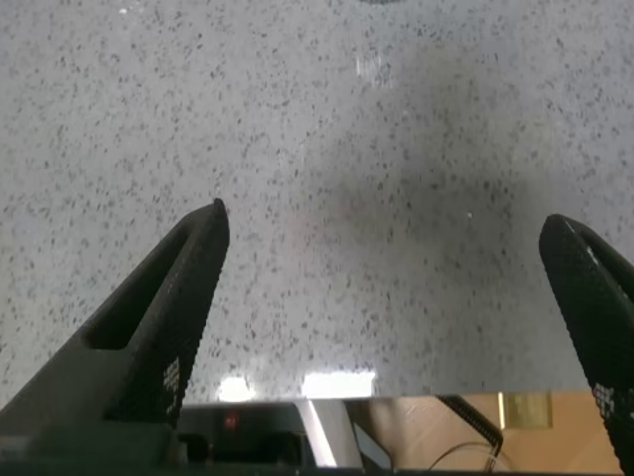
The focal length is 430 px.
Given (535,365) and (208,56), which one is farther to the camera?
(208,56)

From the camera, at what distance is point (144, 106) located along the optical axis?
281 millimetres

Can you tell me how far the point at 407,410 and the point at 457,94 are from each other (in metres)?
0.19

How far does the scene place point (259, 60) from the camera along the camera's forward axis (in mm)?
270

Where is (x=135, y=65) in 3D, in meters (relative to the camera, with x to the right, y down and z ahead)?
(-0.116, -0.111, 0.285)

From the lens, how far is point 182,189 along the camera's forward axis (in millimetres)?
272

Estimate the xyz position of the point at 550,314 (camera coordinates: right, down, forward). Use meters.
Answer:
(0.129, 0.042, 0.228)

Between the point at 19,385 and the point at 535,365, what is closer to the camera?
the point at 535,365

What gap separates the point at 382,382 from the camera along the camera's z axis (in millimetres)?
241

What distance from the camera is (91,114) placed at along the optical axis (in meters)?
0.29

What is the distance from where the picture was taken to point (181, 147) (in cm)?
27.5

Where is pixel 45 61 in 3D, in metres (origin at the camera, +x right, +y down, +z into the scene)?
(-0.179, -0.117, 0.297)

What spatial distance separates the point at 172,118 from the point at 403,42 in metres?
0.15

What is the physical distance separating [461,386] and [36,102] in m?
0.32

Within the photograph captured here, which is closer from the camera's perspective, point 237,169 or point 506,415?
point 506,415

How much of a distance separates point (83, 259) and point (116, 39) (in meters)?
0.14

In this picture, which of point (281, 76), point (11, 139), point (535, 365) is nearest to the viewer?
point (535, 365)

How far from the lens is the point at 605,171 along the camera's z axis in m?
0.23

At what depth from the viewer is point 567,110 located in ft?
0.77

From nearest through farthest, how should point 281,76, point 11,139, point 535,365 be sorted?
point 535,365 < point 281,76 < point 11,139

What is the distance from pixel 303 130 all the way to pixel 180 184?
83mm

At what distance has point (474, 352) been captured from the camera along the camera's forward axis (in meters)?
0.23

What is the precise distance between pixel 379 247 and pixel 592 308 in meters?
0.16
